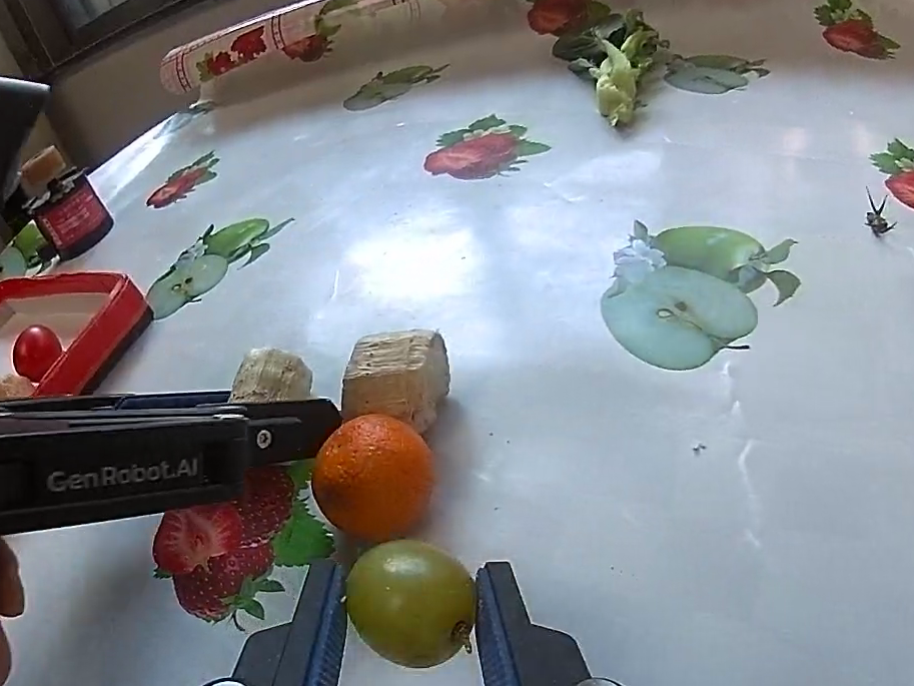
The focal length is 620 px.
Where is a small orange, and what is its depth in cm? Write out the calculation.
Position in the image: (375, 465)
Edges: (331, 435), (418, 521)
Apparent span = √((418 - 331)² + (521 - 435)²) = 122 px
Real span ≈ 3.6 cm
Distance = focal length × real span / apparent span = 620 × 3.6 / 122 = 18.3 cm
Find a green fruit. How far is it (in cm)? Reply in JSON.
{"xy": [408, 596], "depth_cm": 11.0}
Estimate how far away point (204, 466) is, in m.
0.136
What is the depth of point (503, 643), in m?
0.094
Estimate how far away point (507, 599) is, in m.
0.105
